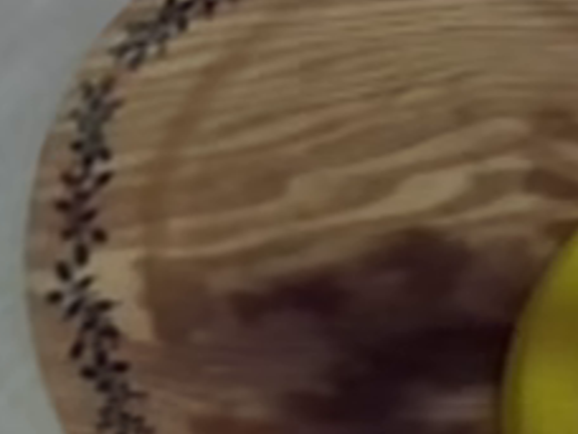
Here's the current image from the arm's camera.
Input: Which is at a greater distance from the camera, the banana near (576, 343) or point (145, 260)?
Output: Point (145, 260)
Input: 30 in: is point (318, 260) farther than that from the camera?
Output: No
Input: Estimate how far from the lens point (221, 186) is. Answer in inches.
Output: 14.7 in
Input: How far away from the viewer does point (269, 262) sit in inches?
Output: 14.3 in
Input: how far point (269, 262) from the banana near (576, 343)
Answer in inches.
Output: 4.6 in
